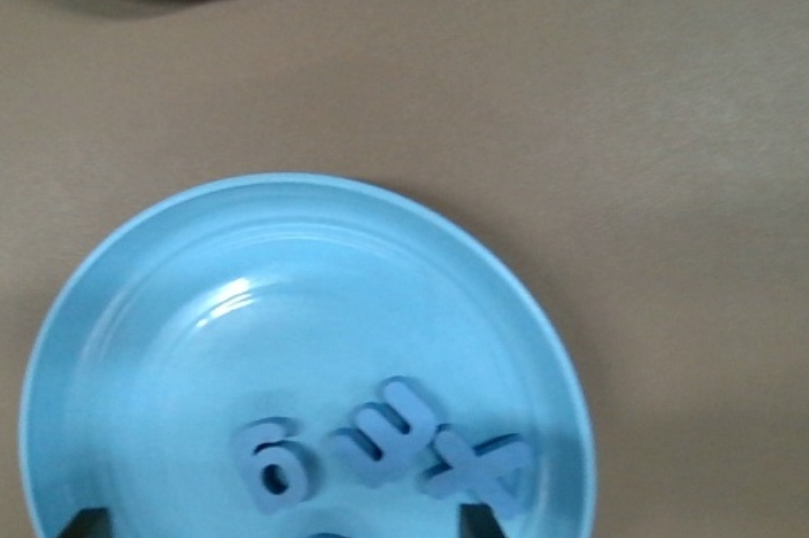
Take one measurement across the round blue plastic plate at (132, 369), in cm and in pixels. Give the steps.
Real span ≈ 18.9 cm
Opposite edges: (20, 424), (589, 424)
Apparent span = 589 − 20 = 569 px
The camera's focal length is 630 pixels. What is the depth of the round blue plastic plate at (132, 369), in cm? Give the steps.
Depth = focal length × real span / apparent span = 630 × 18.9 / 569 = 20.9 cm
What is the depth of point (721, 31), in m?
0.196
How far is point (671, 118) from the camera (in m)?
0.201
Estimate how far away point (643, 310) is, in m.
0.209
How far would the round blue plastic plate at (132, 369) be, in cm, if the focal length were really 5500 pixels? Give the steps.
Depth = focal length × real span / apparent span = 5500 × 18.9 / 569 = 182.7 cm
